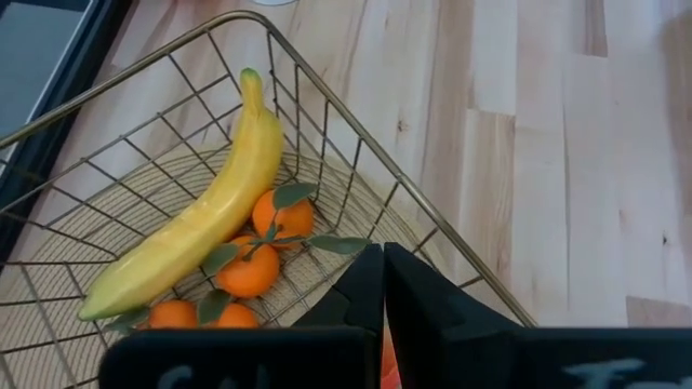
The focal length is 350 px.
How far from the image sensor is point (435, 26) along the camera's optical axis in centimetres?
35.1

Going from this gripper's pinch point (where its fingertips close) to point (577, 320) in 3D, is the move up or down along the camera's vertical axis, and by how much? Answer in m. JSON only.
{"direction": "down", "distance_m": 0.073}

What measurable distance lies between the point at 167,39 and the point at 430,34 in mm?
267

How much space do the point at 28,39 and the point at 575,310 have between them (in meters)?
0.554

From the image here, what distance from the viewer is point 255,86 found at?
232 mm

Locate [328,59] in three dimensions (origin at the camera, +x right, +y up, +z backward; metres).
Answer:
(-0.021, 0.134, -0.340)

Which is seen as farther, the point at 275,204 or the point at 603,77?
the point at 603,77

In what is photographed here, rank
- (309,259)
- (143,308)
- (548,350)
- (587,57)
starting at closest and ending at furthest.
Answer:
(548,350) < (143,308) < (309,259) < (587,57)

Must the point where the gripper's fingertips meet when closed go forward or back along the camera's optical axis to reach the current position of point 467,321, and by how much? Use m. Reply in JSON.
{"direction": "back", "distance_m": 0.050}

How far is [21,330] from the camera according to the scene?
0.264 meters

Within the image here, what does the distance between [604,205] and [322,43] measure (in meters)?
0.293

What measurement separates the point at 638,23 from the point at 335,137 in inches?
12.89

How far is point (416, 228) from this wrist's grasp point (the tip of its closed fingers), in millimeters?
180

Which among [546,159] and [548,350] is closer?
[548,350]

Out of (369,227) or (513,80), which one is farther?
(513,80)

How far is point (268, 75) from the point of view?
0.336 m

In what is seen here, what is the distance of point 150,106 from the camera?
1.073 ft

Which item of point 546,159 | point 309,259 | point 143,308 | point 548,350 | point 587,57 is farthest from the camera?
point 587,57

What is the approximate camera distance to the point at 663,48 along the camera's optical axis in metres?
0.337

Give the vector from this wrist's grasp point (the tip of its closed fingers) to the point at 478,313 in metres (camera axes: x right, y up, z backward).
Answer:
(0.013, -0.002, 0.047)

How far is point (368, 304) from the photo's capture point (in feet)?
0.220

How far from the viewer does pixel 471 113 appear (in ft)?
1.043

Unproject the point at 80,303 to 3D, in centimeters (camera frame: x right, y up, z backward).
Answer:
(-20.9, -8.2, -26.9)

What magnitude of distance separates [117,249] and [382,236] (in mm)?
216

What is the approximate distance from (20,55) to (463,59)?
43.1 centimetres

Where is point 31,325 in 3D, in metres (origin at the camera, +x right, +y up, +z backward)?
(-0.243, -0.098, -0.265)

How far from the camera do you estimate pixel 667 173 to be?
0.970 ft
